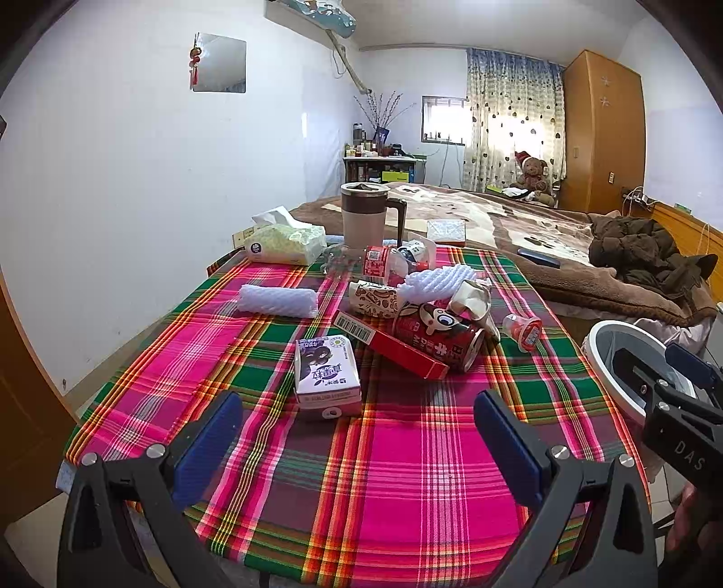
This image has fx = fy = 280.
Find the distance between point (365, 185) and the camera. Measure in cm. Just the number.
46.9

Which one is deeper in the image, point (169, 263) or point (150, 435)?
point (169, 263)

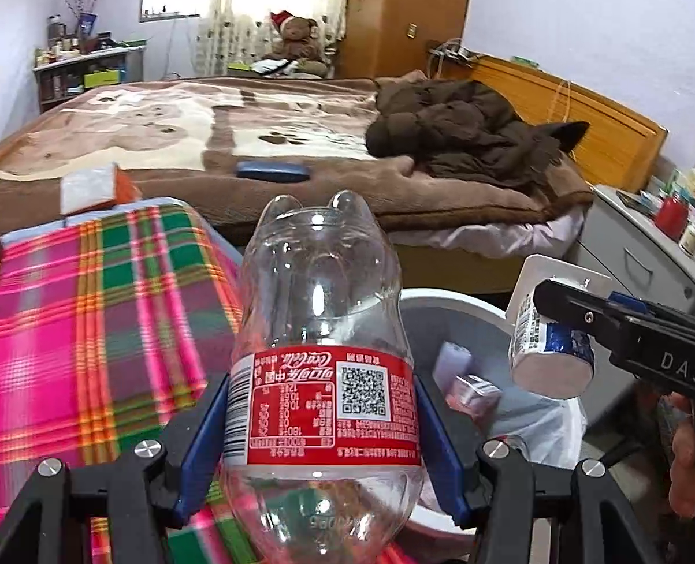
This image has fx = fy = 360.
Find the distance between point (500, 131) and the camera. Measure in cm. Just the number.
87.5

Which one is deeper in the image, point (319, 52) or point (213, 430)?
point (319, 52)

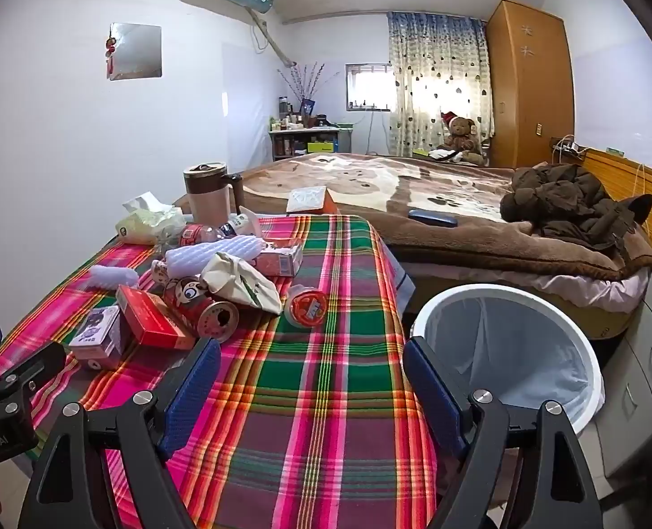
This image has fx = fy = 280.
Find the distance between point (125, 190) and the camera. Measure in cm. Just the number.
117.3

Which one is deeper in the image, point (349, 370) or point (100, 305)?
point (100, 305)

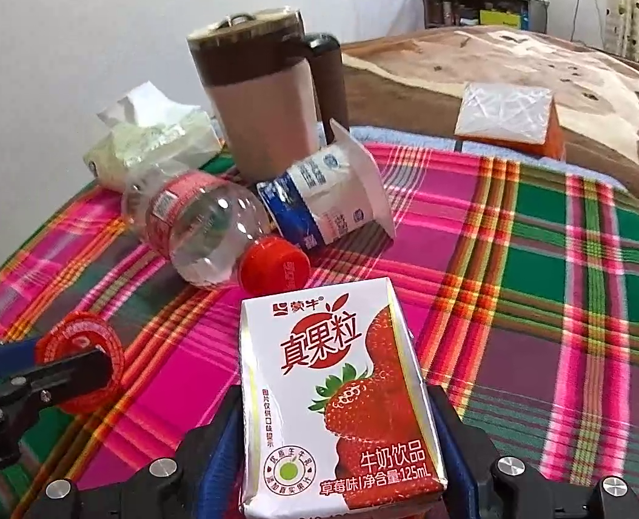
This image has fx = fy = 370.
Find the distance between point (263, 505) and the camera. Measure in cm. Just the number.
7.4

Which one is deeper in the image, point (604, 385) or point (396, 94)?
point (396, 94)

